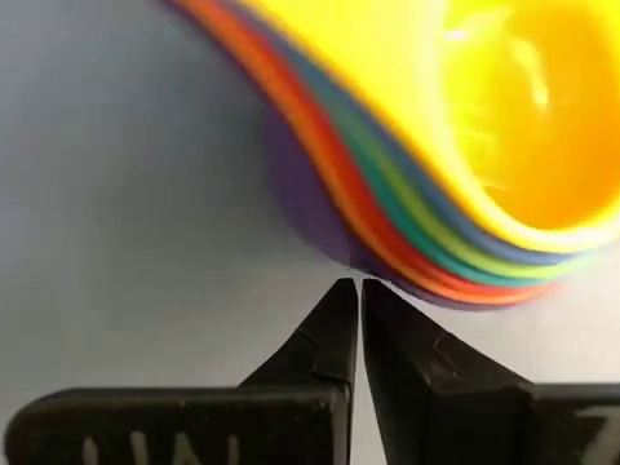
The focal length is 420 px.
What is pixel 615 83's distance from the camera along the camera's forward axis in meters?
0.095

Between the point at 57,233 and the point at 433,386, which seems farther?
the point at 57,233

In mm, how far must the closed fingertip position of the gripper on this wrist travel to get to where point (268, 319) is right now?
31

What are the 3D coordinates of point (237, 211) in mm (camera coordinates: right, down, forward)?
(-20, -6, 120)

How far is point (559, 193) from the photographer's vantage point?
0.094 meters

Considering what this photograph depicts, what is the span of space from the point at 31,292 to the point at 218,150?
0.190ft

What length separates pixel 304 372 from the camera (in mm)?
62

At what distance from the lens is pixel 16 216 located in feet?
0.335

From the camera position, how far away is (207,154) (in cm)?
11.7

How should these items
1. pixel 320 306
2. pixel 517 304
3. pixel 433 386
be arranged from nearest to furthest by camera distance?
pixel 433 386
pixel 320 306
pixel 517 304

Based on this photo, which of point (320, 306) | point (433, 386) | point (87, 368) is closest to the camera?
point (433, 386)

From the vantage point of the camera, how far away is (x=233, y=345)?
0.120 m

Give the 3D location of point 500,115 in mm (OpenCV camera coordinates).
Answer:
(48, -29, 104)

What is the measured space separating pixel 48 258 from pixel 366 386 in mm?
98

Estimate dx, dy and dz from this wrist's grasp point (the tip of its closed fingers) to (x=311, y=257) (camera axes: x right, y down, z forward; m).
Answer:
(-0.014, -0.011, 0.019)

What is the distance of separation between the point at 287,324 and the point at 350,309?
43 millimetres

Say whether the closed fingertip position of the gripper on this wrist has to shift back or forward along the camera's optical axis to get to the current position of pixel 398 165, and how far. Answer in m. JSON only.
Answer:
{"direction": "back", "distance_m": 0.037}

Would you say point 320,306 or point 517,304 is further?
point 517,304

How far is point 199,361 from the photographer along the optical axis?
117 mm

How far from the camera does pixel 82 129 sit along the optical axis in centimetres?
10.6

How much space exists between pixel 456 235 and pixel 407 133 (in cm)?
2.2

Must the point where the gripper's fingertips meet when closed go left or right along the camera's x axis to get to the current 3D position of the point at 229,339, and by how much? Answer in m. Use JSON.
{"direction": "left", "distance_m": 0.038}

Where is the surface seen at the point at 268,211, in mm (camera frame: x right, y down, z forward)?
(-12, -6, 122)

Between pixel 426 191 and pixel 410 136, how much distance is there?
0.011 m

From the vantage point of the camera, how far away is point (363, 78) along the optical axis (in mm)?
65

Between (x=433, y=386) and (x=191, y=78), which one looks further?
(x=191, y=78)

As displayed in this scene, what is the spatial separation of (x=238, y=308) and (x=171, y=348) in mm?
21
